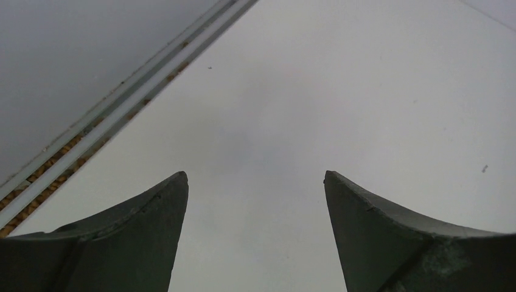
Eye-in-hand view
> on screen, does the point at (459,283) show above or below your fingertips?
Below.
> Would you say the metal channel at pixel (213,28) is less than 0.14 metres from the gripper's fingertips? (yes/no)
No.
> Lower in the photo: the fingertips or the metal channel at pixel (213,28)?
The fingertips.
